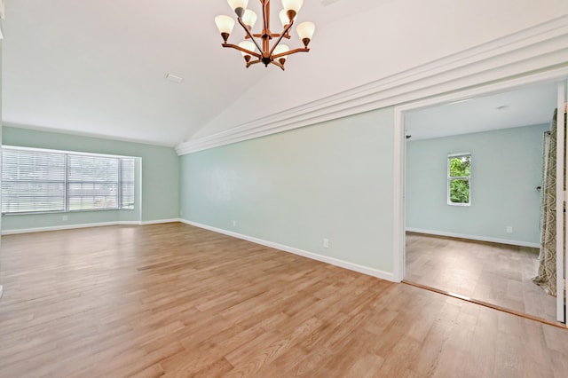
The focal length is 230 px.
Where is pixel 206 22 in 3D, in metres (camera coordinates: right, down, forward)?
(-1.11, -2.37, 3.23)

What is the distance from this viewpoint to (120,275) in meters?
3.01

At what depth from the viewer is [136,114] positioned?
5289 mm

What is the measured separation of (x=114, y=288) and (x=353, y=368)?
8.77ft

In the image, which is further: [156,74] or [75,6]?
[156,74]

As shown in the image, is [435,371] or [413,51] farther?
[413,51]

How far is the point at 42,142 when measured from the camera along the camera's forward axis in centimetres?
554

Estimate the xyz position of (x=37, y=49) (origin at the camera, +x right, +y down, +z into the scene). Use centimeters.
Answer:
(-356, -202, 328)

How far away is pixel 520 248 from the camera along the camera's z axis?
15.0ft

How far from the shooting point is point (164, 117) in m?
5.57

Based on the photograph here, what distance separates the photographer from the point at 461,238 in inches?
220

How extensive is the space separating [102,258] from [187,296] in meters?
2.29

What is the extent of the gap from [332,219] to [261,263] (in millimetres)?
1312

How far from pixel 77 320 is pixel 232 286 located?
1417 millimetres

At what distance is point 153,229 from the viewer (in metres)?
6.25

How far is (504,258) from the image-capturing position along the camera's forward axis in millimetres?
3912

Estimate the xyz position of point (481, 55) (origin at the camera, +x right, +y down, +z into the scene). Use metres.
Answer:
(1.98, -1.34, 2.28)

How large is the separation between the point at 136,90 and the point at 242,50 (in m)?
3.51

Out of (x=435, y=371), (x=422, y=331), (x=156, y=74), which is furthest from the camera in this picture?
(x=156, y=74)

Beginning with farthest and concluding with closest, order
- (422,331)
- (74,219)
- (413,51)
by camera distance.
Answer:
(74,219)
(413,51)
(422,331)

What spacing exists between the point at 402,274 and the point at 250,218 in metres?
3.10

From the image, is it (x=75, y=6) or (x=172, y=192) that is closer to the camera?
(x=75, y=6)

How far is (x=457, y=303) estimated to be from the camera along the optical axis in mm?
2367
